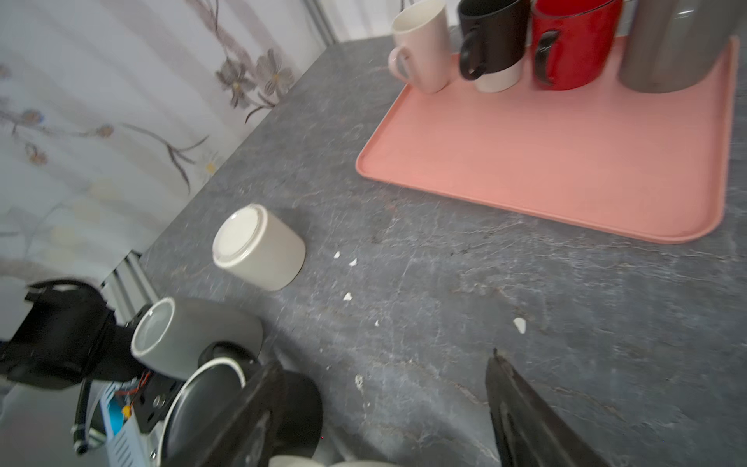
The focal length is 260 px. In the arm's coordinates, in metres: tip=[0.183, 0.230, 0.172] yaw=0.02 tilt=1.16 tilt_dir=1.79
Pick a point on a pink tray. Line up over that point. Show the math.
Pink tray: at (600, 156)
Where the gripper would land: (463, 410)
Offset right in the picture ~ 0.179 m
Offset up in the picture ~ 0.199 m
Picture right, in the arm's axes = (cos(yaw), sin(yaw)) = (cos(0.02), sin(0.02)) = (1.000, 0.020)
Picture up, in the arm's axes = (-sin(yaw), cos(yaw)) = (-0.020, 1.000)
Move = offset right * picture right + offset up * picture up = 0.179 * (1.000, 0.020) + 0.199 * (-0.020, 1.000) = (0.175, 0.203) m
Target = tip + move = (0.183, 0.230) + (0.175, 0.203) = (0.358, 0.433) m
Length of the move = sqrt(0.175**2 + 0.203**2) = 0.268 m
Lined up already (within 0.02 m)? 0.268 >= 0.02, so no
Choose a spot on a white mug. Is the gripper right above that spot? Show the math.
White mug: at (183, 325)
Where the gripper would land: (463, 410)
Offset right in the picture ~ -0.238 m
Offset up in the picture ~ 0.067 m
Picture right, in the arm's axes = (cos(yaw), sin(yaw)) = (cos(0.02), sin(0.02)) = (1.000, 0.020)
Picture up, in the arm's axes = (-sin(yaw), cos(yaw)) = (-0.020, 1.000)
Move = offset right * picture right + offset up * picture up = -0.238 * (1.000, 0.020) + 0.067 * (-0.020, 1.000) = (-0.239, 0.062) m
Target = tip + move = (0.183, 0.230) + (-0.239, 0.062) = (-0.056, 0.292) m
Length of the move = sqrt((-0.239)**2 + 0.062**2) = 0.247 m
Lined up (within 0.02 m)? 0.247 >= 0.02, so no
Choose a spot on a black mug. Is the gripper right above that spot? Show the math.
Black mug: at (494, 21)
Where the gripper would land: (463, 410)
Offset right in the picture ~ 0.119 m
Offset up in the picture ~ 0.342 m
Picture right, in the arm's axes = (cos(yaw), sin(yaw)) = (cos(0.02), sin(0.02)) = (1.000, 0.020)
Picture up, in the arm's axes = (-sin(yaw), cos(yaw)) = (-0.020, 1.000)
Move = offset right * picture right + offset up * picture up = 0.119 * (1.000, 0.020) + 0.342 * (-0.020, 1.000) = (0.112, 0.344) m
Target = tip + move = (0.183, 0.230) + (0.112, 0.344) = (0.295, 0.574) m
Length of the move = sqrt(0.112**2 + 0.344**2) = 0.362 m
Lined up (within 0.02 m)? 0.362 >= 0.02, so no
